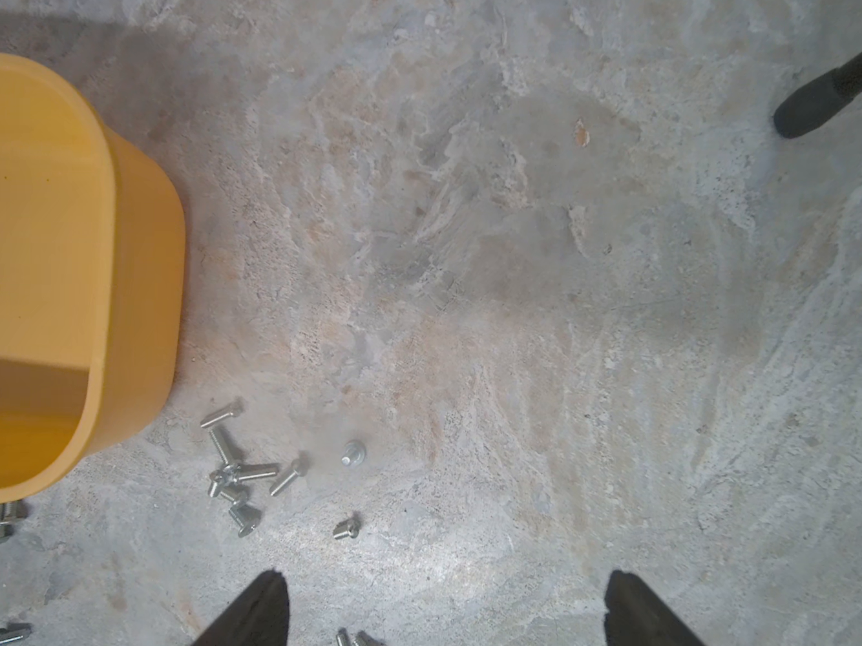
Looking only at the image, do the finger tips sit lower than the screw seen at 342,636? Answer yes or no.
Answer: No.
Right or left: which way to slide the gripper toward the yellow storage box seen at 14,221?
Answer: left
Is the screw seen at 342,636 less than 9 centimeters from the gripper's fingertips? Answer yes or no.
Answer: No.
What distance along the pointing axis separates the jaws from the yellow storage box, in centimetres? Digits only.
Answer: 17.8
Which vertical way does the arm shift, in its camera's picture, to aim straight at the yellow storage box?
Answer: up
